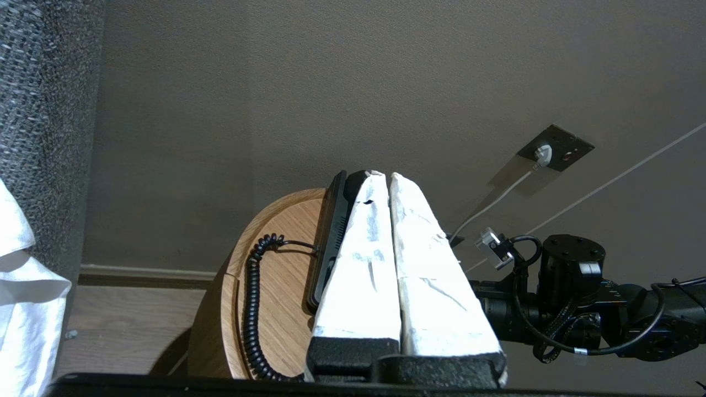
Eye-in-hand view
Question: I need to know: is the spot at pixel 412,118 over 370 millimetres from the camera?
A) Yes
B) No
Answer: A

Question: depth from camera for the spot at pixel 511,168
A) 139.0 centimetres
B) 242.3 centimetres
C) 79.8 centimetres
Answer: C

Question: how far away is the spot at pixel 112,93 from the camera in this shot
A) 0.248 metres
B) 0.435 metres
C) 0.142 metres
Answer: B

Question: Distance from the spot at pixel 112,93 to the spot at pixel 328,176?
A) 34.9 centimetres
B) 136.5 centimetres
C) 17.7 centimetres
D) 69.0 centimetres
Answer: A

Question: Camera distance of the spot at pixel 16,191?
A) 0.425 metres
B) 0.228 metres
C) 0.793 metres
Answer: B

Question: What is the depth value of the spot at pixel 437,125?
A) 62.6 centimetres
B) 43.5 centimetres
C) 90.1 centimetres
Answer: A

